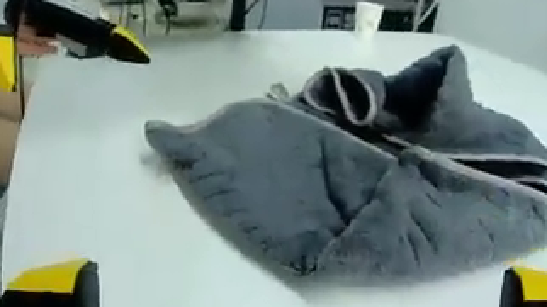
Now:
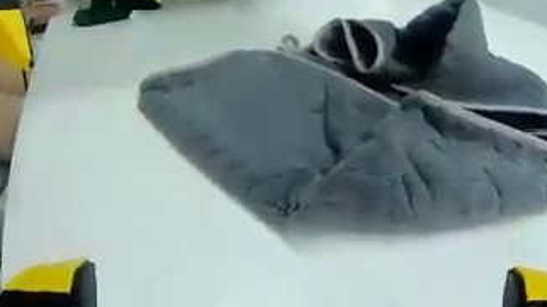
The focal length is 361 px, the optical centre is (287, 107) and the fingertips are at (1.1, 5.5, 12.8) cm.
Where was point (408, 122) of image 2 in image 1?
[406, 178]
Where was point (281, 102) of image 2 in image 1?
[282, 159]
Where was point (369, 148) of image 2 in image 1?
[374, 208]
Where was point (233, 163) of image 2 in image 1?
[248, 225]
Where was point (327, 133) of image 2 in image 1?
[329, 188]
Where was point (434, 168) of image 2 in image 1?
[436, 226]
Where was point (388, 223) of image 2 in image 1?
[395, 277]
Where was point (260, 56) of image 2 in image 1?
[257, 109]
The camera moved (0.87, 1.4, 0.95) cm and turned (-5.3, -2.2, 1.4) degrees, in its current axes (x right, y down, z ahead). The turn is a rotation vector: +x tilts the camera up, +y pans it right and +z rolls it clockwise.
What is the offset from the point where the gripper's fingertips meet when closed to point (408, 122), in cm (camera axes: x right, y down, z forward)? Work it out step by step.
Match in image 1: (406, 178)
Lens distortion: too large to triangulate
Depth ≈ 22.8 cm
Right of the camera ≈ 8.0 cm
Down from the camera ≈ 1.0 cm
From the fingertips = (right, down, depth) - fingertips = (8.0, 1.0, 22.8) - (1.1, 5.5, 12.8) = (6.9, -4.5, 10.0) cm
Between the fingers? no
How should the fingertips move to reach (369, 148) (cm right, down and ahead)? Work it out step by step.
Match in image 1: (374, 208)
Lens distortion: too large to triangulate
Depth ≈ 20.0 cm
Right of the camera ≈ 4.7 cm
Down from the camera ≈ 2.4 cm
From the fingertips = (right, down, depth) - fingertips = (4.7, 2.4, 20.0) - (1.1, 5.5, 12.8) = (3.6, -3.1, 7.2) cm
Between the fingers? no
